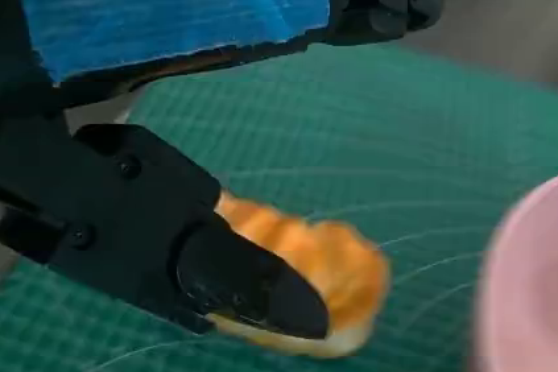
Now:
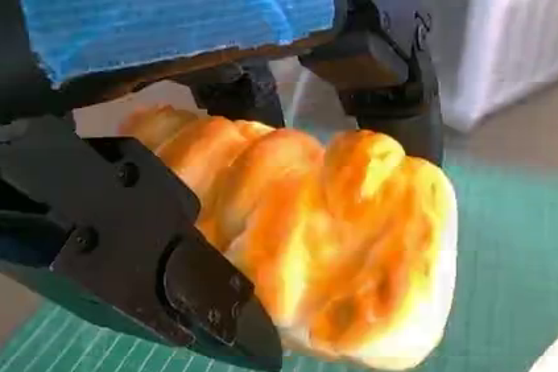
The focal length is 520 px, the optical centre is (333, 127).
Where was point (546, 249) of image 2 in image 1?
[494, 136]
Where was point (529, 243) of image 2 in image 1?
[481, 131]
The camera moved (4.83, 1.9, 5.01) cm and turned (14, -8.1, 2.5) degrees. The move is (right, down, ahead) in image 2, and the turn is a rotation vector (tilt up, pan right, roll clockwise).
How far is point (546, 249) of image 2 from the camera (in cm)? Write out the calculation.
Same point in image 1: (494, 136)
Lens distortion: small
Without the rotation = (494, 136) rotated by (-14, 8.1, -2.5) degrees = (590, 261)
Disparity in x = 590 − 546 = 44 px
Pixels from centre = 590 − 333 = 257 px
Depth = (focal length × move right − pixels from centre × move ahead) ÷ disparity = (520 × 4.83 − 257 × 5.01) ÷ 44 = (2511.6 − 1287.57) ÷ 44 = 1224.03 ÷ 44 = 27.8 cm
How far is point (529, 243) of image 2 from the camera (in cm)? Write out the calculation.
Same point in image 1: (481, 131)
Lens distortion: small
Without the rotation = (481, 131) rotated by (-14, 8.1, -2.5) degrees = (574, 256)
Disparity in x = 574 − 529 = 45 px
Pixels from centre = 574 − 333 = 241 px
Depth = (focal length × move right − pixels from centre × move ahead) ÷ disparity = (520 × 4.83 − 241 × 5.01) ÷ 45 = (2511.6 − 1207.41) ÷ 45 = 1304.19 ÷ 45 = 29.0 cm
